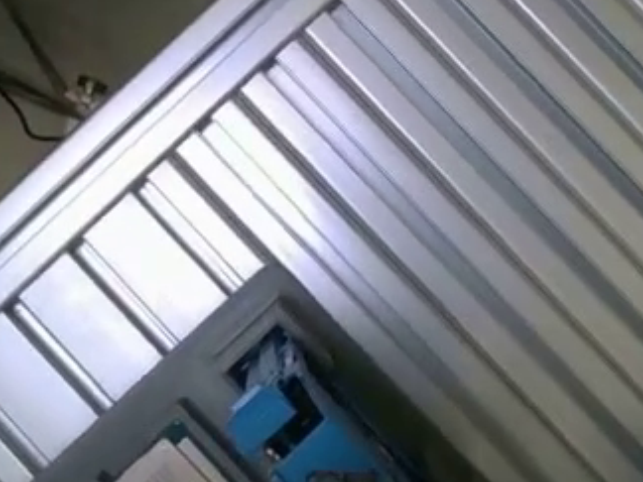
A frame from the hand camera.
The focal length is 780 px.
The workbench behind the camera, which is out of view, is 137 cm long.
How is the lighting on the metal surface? It is uneven, with a bright, washed-out glare on the left part of the metal.
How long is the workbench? The workbench is 137 cm long.
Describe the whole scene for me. A shiny, ribbed metal surface runs diagonally across most of the view, with a smooth metal frame along one edge. At the bottom, a dark grey piece with openings holds some blue parts and a pale object. A dim corner at the top left shows a thin dark cable and a small fitting.
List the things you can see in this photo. There is a ribbed silver metal panel with a frame, a dark grey holder with bright blue parts in it, a pale object beside them, and a dark cable in a corner.
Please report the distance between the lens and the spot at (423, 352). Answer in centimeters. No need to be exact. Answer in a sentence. The camera is separated from the spot at (423, 352) by 35 centimetres.
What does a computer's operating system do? It manages the computer's hardware and lets other programs run on it.
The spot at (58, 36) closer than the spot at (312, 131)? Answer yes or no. no
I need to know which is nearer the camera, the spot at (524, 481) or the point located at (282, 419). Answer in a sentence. In this photo, of the spot at (524, 481) and the point located at (282, 419), the one closer to the camera is the point located at (282, 419).
